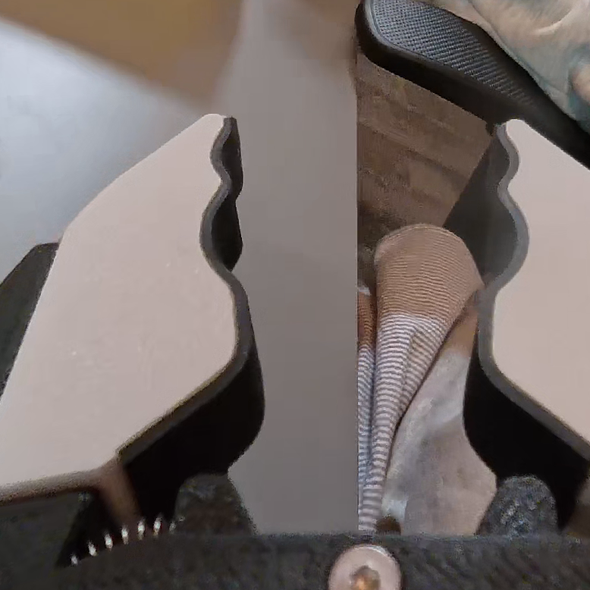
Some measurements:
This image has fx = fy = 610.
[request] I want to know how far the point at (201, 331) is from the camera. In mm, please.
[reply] ~82 mm
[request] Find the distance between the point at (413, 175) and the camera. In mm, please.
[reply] ~1731 mm
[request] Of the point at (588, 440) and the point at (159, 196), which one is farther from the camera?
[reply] the point at (159, 196)
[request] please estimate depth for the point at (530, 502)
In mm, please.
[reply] ~61 mm
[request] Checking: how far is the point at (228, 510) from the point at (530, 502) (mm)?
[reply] ~29 mm
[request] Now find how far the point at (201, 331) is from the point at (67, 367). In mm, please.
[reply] ~16 mm
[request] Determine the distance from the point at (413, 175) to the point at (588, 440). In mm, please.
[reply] ~1741 mm
